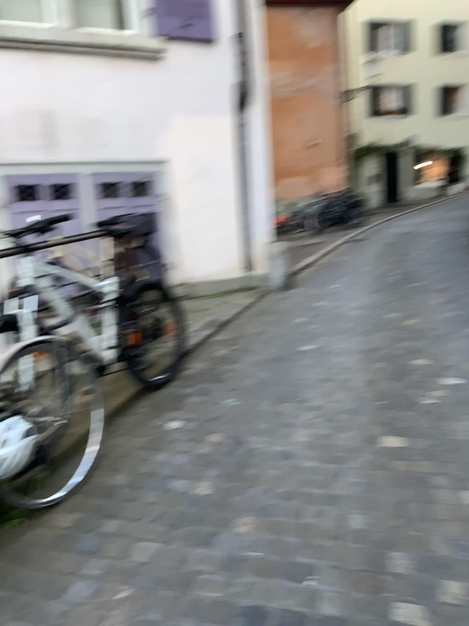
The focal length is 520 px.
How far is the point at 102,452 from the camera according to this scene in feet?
8.61

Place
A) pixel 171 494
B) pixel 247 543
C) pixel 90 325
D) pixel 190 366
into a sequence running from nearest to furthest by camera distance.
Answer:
pixel 247 543, pixel 171 494, pixel 90 325, pixel 190 366

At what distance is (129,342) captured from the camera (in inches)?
120

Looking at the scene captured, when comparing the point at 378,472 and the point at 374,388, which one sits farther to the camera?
the point at 374,388

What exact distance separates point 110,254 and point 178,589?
199 cm

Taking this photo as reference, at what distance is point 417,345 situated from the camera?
4.02 m

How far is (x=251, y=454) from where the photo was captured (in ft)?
8.34

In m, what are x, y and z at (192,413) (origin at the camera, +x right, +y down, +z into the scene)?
(-0.24, 0.63, 3.05)

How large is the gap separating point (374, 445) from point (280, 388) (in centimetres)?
88

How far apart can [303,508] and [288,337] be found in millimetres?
2412

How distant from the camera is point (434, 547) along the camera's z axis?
1.82 m

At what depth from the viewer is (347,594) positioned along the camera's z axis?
163cm

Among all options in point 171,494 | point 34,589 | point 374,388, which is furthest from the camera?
point 374,388

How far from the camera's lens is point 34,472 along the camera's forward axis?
2.39 meters

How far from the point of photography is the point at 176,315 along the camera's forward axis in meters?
3.64

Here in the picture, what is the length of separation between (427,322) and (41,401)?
11.3 feet

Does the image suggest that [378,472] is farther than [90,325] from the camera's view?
No

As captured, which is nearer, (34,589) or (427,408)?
(34,589)

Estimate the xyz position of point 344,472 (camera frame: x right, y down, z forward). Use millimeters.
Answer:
(499, 745, 2340)

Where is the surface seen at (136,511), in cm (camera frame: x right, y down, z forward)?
(-40, 84, 214)

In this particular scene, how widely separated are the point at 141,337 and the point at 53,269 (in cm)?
77

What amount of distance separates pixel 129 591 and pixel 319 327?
3.25 metres

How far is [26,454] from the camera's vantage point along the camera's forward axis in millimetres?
2168
